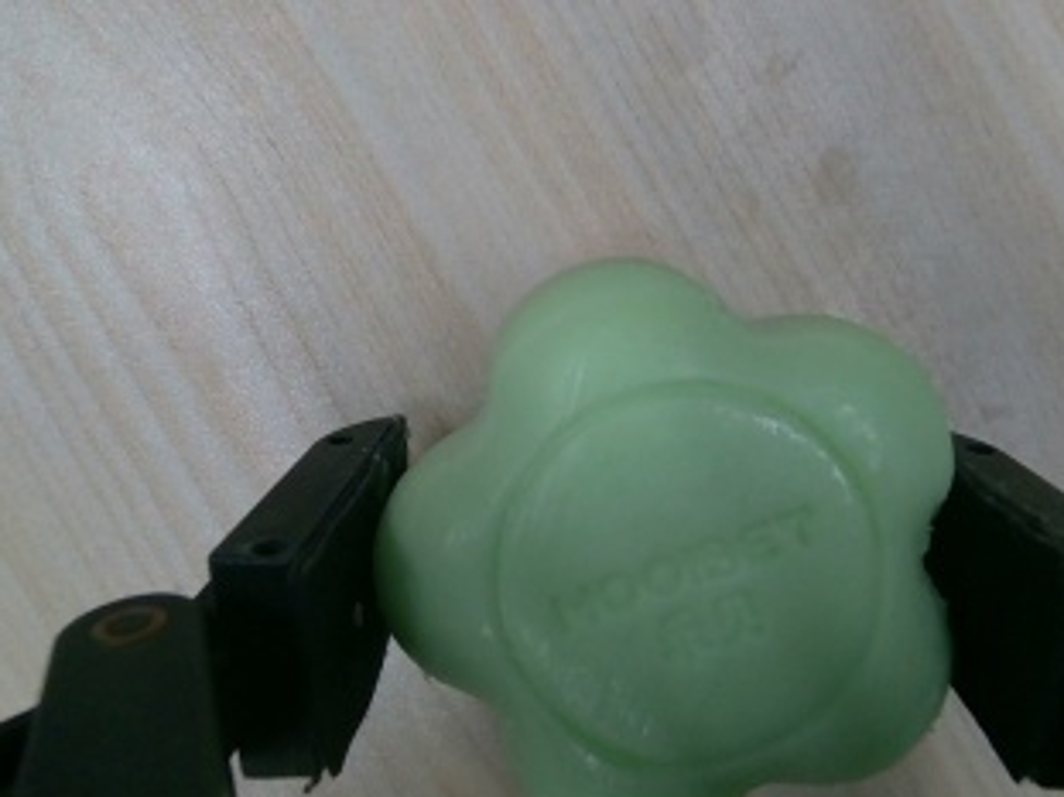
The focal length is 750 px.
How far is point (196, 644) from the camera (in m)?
0.061
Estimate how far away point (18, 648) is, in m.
0.110
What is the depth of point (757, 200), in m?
0.106
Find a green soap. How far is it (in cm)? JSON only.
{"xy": [651, 538], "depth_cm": 6.3}
